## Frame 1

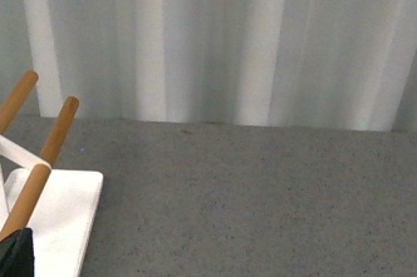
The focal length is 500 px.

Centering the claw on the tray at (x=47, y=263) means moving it 137 millimetres to the left and 249 millimetres down.
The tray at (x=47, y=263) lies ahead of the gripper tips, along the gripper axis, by 260 millimetres.
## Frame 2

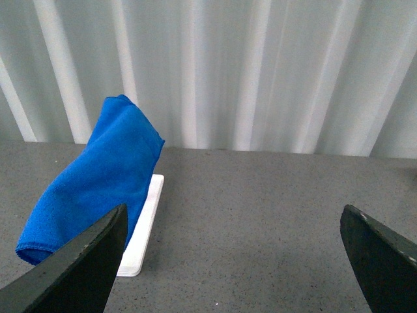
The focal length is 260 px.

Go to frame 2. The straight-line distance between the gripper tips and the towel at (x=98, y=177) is 256 millimetres.
